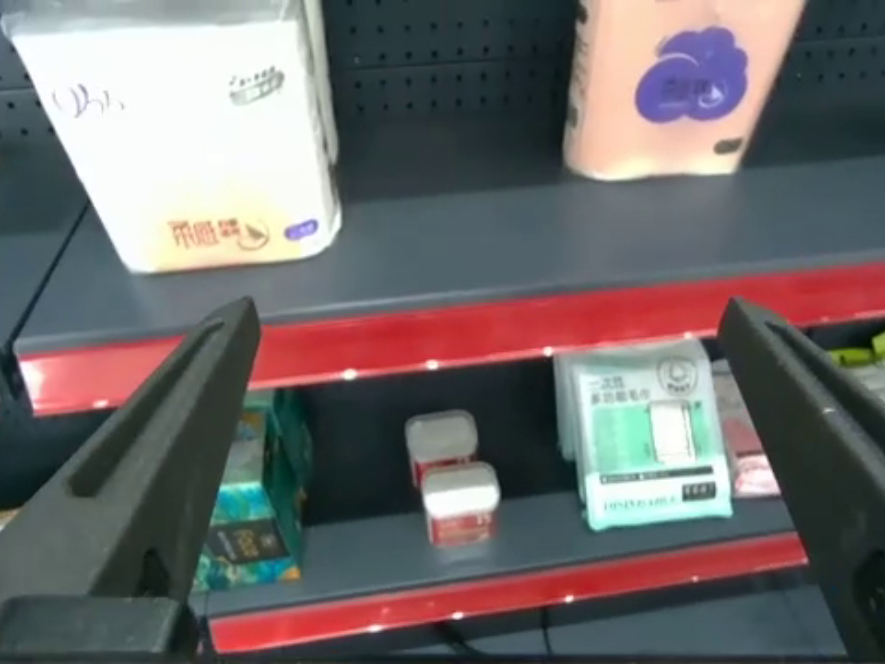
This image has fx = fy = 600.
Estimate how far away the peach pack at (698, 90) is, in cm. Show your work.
Actual span: about 15.5 cm
Edges: (570, 90), (771, 90)
Span in pixels = 771 - 570 = 201 px
Depth = focal length * actual span / span in pixels = 600 * 15.5 / 201 = 46.3 cm
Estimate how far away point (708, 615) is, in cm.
103.5
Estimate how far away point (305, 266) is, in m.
0.426
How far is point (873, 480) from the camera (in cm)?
8.5
